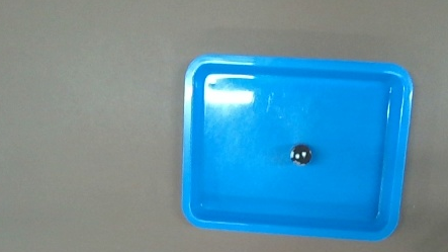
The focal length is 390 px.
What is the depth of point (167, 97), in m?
0.617
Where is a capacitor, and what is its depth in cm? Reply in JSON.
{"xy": [299, 153], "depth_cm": 57.1}
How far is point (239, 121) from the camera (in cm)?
61.5
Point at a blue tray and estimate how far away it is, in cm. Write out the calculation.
Location: (240, 206)
Edges: (183, 141), (405, 153)
Span in pixels = √((405 − 183)² + (153 − 141)²) = 222 px
True span ≈ 33.6 cm
Distance from the camera = focal length × true span / span in pixels = 390 × 33.6 / 222 = 59.0 cm
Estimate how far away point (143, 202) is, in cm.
64.7
